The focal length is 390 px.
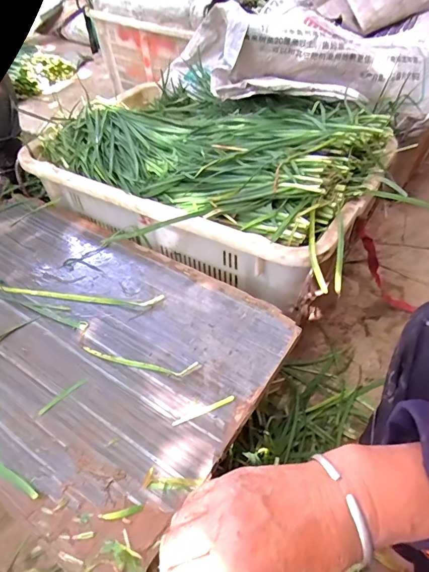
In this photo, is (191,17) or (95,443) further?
(191,17)

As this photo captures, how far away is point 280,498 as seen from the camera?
237 mm

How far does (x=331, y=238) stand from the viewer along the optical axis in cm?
60.0

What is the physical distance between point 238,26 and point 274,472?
795 millimetres

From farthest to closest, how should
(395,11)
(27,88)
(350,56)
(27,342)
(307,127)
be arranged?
1. (27,88)
2. (395,11)
3. (350,56)
4. (307,127)
5. (27,342)

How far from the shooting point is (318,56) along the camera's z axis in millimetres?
780

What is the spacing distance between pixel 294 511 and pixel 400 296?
867 millimetres

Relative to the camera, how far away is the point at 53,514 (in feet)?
1.399

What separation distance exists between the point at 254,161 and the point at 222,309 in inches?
10.12

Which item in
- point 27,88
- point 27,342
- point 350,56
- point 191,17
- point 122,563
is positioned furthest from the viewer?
point 27,88

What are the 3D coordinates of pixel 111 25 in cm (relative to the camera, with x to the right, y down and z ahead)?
(-39.6, -99.4, 150.7)

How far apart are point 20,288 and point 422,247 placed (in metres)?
1.009

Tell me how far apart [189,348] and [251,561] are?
368mm

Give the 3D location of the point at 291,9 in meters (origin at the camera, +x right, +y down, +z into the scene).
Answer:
(0.222, -0.800, 1.142)

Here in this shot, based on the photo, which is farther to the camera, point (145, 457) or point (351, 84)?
point (351, 84)

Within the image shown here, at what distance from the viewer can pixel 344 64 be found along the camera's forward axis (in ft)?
2.619

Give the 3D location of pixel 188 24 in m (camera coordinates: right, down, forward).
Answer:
(-0.086, -0.848, 1.281)

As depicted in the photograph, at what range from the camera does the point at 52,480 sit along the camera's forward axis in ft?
1.482

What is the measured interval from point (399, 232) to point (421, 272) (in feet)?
0.484

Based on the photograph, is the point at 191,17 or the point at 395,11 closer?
the point at 395,11

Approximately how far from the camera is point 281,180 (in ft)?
2.030

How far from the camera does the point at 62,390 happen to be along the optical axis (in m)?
0.531

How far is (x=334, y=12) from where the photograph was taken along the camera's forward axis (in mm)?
1081
